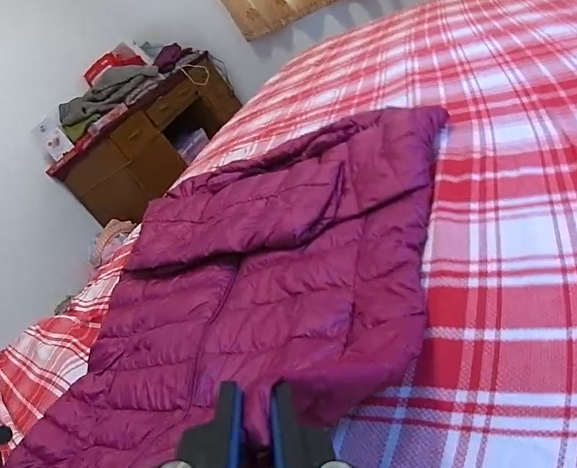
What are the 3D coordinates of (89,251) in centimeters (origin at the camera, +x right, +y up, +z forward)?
(-113.5, -7.3, 211.7)

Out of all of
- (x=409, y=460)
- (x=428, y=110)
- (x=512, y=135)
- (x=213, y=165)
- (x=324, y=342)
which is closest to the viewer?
(x=409, y=460)

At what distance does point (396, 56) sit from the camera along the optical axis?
0.817 m

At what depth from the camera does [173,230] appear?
0.543 metres

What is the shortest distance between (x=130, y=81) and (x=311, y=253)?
6.982 ft

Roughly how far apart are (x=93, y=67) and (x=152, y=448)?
8.648ft

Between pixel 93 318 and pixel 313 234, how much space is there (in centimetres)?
38.5

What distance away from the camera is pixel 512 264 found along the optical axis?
0.263m

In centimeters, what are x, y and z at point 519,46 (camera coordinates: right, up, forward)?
(39.5, 33.2, 55.3)

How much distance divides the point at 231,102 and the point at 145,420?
8.432 feet

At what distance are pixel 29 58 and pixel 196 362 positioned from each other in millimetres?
2580

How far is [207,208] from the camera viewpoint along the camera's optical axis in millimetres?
551

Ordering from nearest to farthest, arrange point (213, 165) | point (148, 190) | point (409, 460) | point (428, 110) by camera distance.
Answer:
point (409, 460), point (428, 110), point (213, 165), point (148, 190)

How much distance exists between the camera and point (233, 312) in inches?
14.51

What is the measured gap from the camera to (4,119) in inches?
71.53

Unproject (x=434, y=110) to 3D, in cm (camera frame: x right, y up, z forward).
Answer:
(17.7, 15.2, 45.1)

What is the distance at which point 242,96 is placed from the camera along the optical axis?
2.739 metres

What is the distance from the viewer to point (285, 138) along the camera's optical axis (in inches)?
28.66

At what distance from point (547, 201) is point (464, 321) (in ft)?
0.449

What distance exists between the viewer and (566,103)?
0.372 metres

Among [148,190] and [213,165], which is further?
[148,190]

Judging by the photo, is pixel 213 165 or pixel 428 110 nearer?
pixel 428 110

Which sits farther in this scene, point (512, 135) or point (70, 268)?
point (70, 268)
